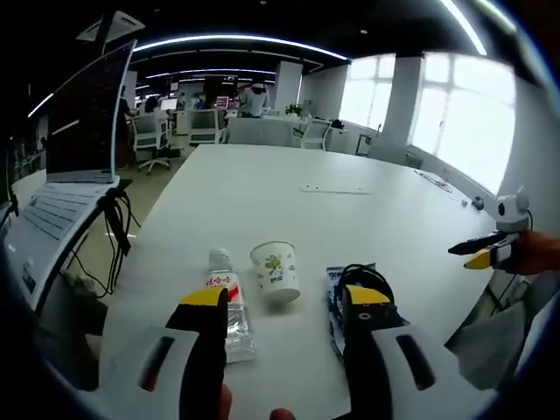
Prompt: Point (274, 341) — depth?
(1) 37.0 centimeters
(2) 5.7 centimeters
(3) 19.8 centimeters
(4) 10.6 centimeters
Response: 3

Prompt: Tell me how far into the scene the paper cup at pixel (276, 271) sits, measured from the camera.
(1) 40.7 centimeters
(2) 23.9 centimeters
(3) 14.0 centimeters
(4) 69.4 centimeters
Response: 2

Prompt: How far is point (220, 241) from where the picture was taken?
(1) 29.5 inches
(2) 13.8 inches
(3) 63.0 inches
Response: 2

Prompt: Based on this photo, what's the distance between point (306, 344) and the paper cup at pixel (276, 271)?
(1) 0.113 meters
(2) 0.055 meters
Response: 1

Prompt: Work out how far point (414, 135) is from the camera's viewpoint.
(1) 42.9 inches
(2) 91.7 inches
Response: 2

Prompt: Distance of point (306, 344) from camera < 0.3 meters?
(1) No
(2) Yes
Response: 2

